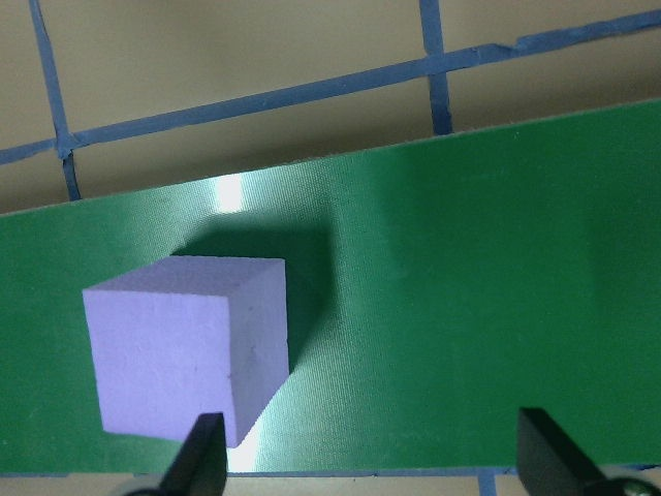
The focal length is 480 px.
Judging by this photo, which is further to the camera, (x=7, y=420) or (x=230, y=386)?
(x=7, y=420)

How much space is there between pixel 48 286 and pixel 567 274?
0.846 feet

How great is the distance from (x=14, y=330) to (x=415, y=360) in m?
0.22

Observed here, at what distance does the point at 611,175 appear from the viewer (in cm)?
18.9

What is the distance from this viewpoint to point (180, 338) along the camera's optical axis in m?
0.18

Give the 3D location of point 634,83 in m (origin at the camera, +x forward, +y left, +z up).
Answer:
(0.241, -0.152, 0.083)

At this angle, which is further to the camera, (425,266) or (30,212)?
(30,212)

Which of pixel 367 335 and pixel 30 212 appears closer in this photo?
pixel 367 335

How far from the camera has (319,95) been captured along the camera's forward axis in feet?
0.91

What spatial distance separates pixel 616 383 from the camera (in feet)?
0.66

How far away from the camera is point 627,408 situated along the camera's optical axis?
20.1 centimetres

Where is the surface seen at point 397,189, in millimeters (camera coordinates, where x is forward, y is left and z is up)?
(208, -27, 25)

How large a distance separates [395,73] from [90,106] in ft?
0.65

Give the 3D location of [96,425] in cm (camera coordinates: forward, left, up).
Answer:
(26.3, 13.1, -9.8)

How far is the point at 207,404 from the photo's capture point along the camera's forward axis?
0.18m

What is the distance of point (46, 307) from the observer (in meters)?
0.26

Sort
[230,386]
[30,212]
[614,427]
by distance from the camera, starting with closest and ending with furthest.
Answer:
[230,386]
[614,427]
[30,212]

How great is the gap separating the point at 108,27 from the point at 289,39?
11.9 cm

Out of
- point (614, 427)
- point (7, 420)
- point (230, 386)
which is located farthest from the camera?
point (7, 420)

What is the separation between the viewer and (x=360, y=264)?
0.714 ft

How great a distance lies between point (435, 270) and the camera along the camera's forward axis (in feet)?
0.69

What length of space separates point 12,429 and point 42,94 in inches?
8.31

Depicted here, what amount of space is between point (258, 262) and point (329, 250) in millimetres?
33
